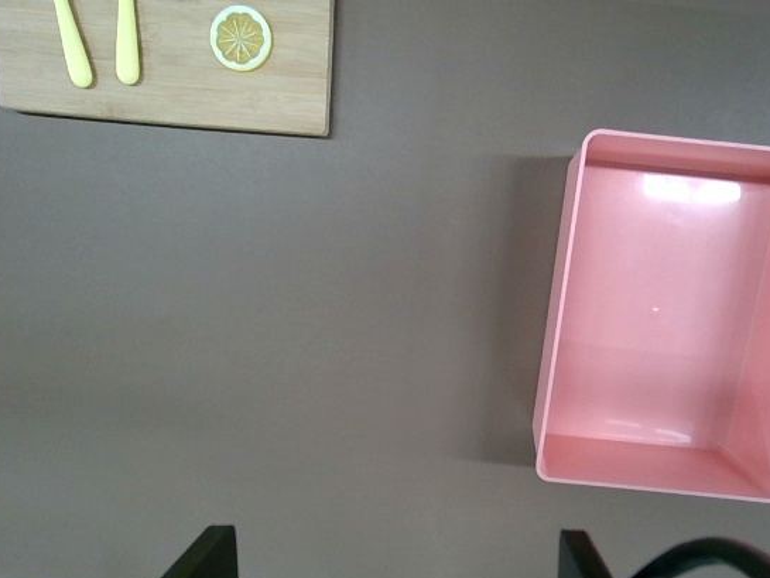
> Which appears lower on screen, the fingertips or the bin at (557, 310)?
the fingertips
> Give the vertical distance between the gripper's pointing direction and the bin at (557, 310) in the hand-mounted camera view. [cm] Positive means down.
-4.8
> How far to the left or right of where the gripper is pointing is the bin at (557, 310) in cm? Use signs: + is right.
+12.4
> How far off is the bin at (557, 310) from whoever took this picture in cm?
50.7
